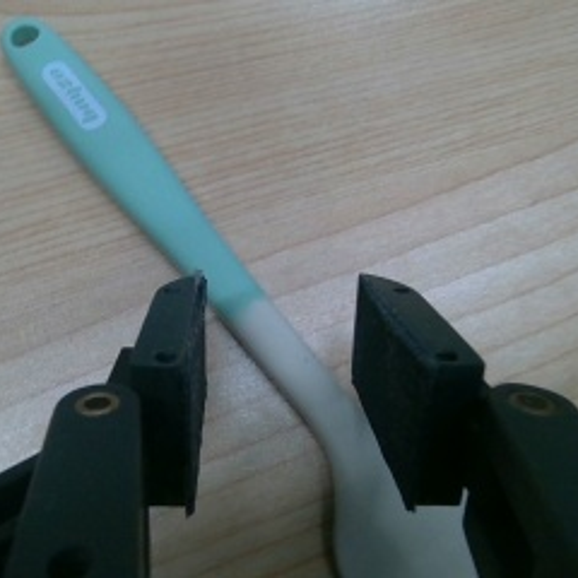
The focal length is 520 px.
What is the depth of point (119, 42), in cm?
14.9
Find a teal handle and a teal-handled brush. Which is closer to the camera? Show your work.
Teal handle: pixel (97, 126), depth: about 13.0 cm
Teal-handled brush: pixel (391, 543), depth: about 10.3 cm
Compare the depths: 10.3 < 13.0
Answer: teal-handled brush
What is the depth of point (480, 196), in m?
0.131
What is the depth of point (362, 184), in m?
0.133
